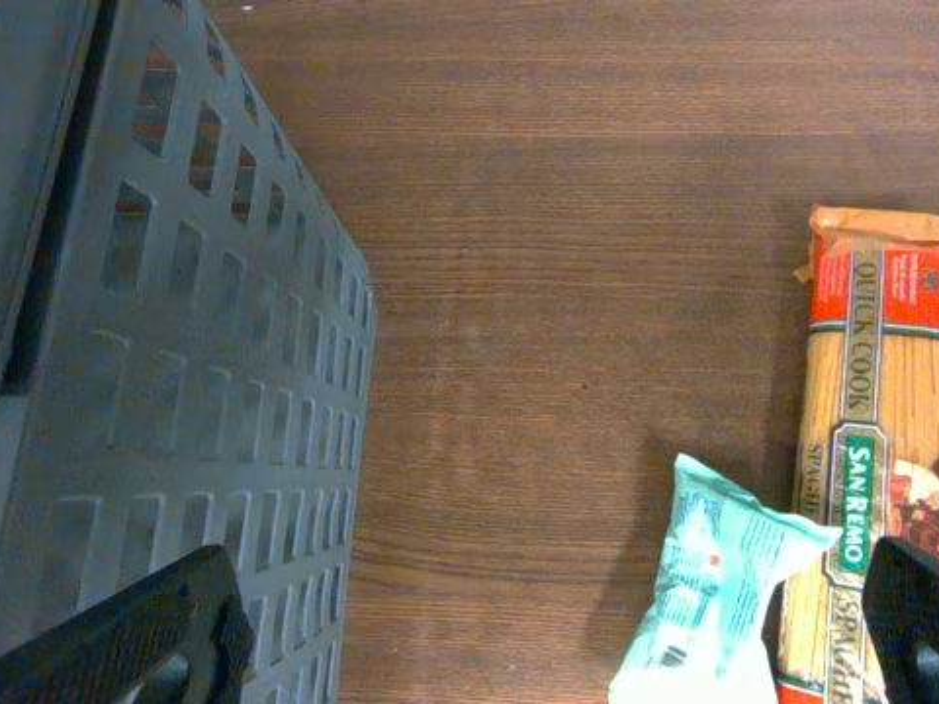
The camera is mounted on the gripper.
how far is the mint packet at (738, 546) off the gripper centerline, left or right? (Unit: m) right: 0.089 m
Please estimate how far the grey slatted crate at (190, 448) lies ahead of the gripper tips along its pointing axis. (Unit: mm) approx. 79 mm
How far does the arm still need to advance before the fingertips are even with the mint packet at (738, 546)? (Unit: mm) approx. 165 mm
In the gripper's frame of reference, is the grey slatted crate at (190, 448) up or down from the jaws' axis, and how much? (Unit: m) down: 0.031 m
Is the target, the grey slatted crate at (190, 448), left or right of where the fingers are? left
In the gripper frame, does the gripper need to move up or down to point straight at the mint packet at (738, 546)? down
